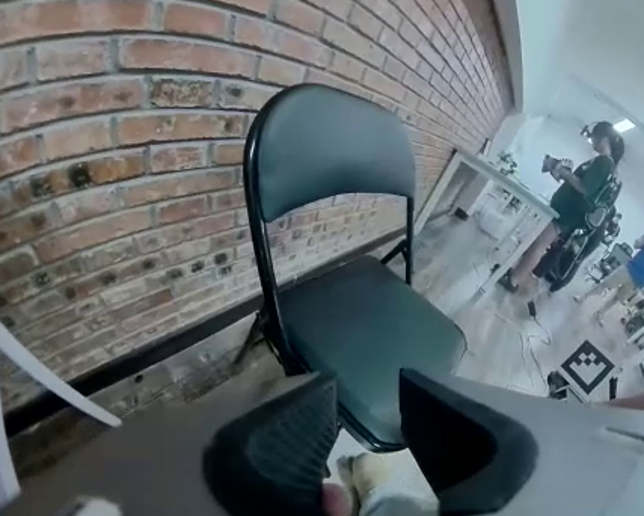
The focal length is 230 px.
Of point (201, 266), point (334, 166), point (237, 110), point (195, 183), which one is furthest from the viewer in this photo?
point (201, 266)

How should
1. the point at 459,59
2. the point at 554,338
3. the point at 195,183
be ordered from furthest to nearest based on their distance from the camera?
the point at 554,338 → the point at 459,59 → the point at 195,183

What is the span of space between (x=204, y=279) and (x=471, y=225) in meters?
2.825

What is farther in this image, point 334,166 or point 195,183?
point 195,183

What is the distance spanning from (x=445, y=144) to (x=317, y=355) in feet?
4.433

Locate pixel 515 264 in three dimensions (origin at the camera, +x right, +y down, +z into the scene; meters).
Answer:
(1.561, 0.052, 1.444)

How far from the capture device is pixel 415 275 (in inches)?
52.87

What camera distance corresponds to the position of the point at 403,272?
1322mm

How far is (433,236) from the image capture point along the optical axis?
5.990 feet

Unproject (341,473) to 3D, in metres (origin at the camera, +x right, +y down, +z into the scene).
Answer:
(0.025, 0.630, 0.522)

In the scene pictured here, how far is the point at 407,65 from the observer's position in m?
0.565

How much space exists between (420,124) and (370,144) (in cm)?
66.2

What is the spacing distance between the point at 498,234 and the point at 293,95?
3.103 metres

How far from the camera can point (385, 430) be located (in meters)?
0.307

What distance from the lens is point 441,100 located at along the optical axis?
807 mm

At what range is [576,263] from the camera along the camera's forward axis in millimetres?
1116

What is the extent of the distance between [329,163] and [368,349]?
0.346m

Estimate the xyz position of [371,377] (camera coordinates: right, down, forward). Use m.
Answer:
(0.083, 0.218, 0.376)

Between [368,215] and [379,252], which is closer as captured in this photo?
[368,215]

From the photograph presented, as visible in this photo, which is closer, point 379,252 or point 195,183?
point 195,183

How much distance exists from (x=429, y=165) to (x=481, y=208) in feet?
6.406

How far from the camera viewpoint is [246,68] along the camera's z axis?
35.5 cm

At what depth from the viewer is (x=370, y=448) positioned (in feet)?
1.003
